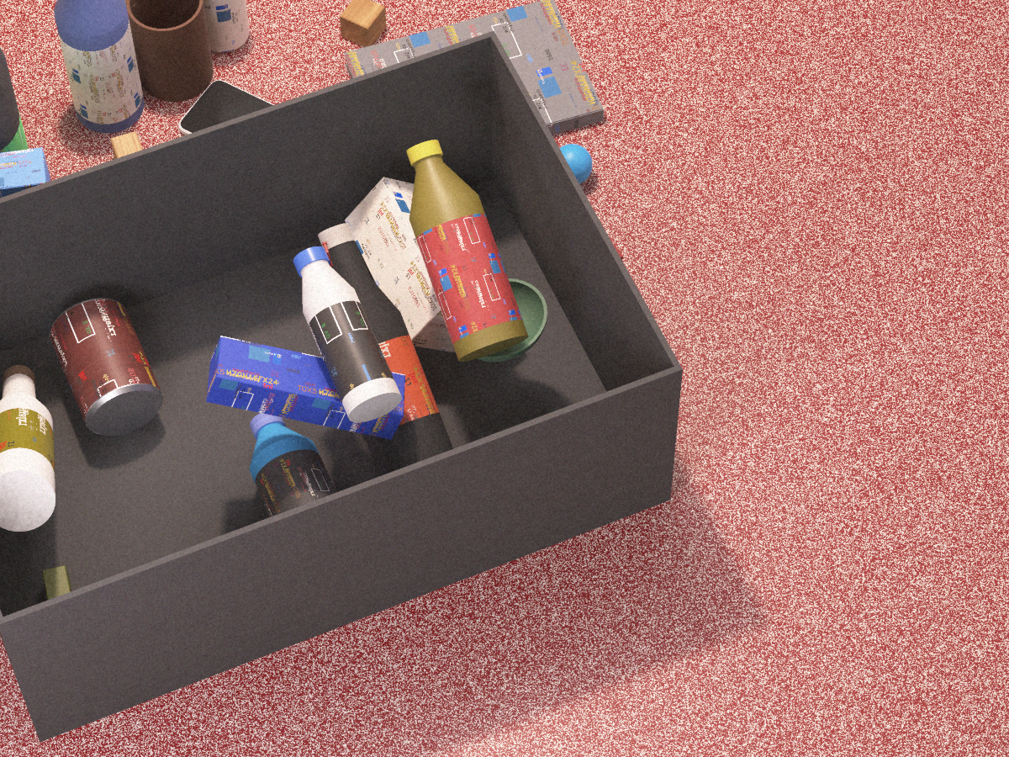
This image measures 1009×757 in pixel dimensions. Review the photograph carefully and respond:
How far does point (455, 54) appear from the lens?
2.466 m

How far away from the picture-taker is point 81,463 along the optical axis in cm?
247.8

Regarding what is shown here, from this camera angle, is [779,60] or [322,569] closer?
[322,569]

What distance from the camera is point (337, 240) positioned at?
2.447m

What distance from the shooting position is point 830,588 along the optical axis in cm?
241.0

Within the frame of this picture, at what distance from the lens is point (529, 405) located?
251.0 cm

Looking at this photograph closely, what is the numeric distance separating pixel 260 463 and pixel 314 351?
0.167 m

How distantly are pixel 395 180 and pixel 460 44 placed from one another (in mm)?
150

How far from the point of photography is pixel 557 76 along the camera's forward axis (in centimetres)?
269.8

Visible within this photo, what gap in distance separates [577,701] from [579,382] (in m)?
0.326

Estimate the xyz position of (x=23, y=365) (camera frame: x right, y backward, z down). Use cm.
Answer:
(-45.0, -253.6, -1.2)

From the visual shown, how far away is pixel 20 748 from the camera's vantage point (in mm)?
2330

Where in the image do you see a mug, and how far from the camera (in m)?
[171,47], 2.636 m

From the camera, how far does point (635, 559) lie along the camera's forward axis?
242.6 centimetres

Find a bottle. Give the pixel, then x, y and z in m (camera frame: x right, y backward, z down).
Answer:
[345,339], at (-0.137, -2.327, -0.034)

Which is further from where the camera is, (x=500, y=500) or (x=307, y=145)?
(x=307, y=145)

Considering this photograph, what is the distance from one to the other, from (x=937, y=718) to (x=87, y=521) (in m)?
0.776

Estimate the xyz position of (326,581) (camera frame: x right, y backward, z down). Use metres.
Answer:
(-0.152, -2.314, 0.173)
